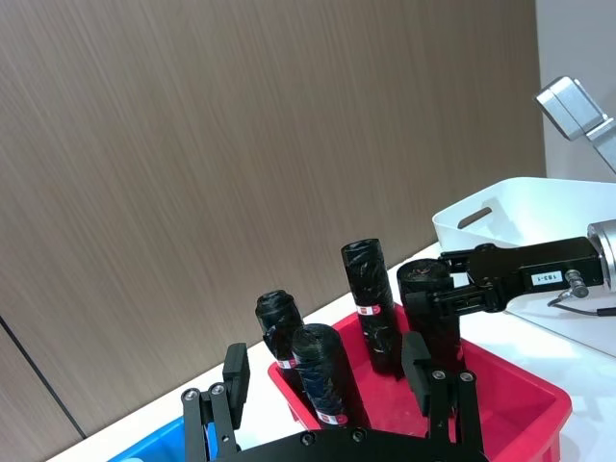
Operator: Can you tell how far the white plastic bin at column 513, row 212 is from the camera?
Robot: It's about 62.6cm away.
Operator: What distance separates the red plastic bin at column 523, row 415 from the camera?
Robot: 33.3cm or so.
